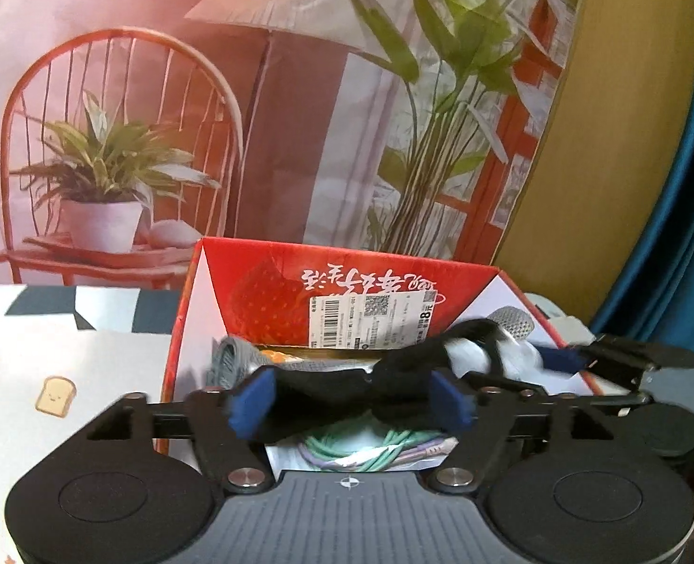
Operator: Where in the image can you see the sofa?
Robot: No sofa in this image.
